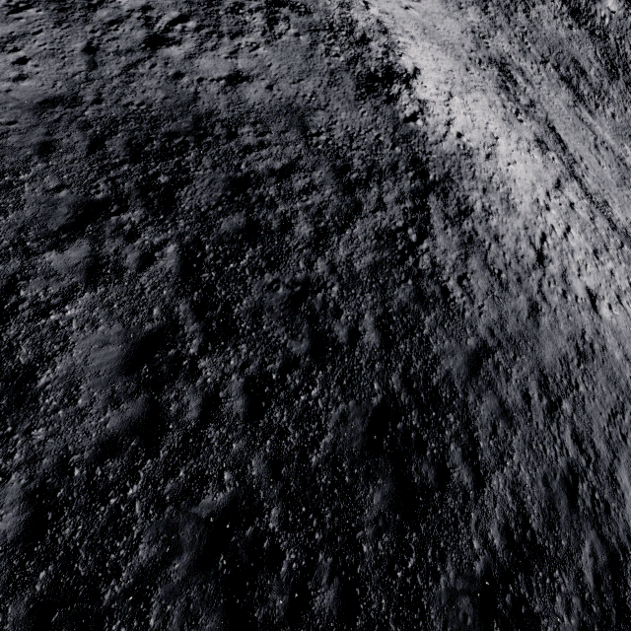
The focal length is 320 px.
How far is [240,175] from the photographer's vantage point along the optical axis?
33.8ft

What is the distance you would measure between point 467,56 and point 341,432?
36.6 m

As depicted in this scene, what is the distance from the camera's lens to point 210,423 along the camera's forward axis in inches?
272

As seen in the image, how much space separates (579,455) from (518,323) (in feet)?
14.4

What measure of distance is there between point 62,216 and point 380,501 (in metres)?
10.4

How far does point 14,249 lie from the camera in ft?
24.0

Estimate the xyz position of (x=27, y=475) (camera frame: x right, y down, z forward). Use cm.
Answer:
(-521, 290, 570)

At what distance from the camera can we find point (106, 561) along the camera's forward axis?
5.48 metres

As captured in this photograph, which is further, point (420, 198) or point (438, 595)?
point (420, 198)

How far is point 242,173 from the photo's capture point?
10391 millimetres

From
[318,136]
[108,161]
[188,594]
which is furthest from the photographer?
[318,136]

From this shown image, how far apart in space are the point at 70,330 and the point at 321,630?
25.8ft

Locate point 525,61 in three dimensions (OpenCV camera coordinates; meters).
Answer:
(24.88, -30.15, 37.47)

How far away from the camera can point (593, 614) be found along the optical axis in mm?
7305

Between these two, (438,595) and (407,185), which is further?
(407,185)

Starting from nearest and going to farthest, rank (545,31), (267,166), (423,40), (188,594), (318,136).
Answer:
(188,594), (267,166), (318,136), (423,40), (545,31)

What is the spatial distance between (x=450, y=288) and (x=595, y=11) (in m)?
78.3

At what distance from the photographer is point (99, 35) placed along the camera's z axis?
10945mm

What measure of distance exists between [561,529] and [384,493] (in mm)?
4979

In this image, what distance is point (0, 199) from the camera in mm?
7684

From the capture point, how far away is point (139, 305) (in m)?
7.62

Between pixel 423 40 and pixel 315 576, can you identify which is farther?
pixel 423 40

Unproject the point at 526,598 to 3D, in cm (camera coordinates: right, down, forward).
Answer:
(471, 631, 702)
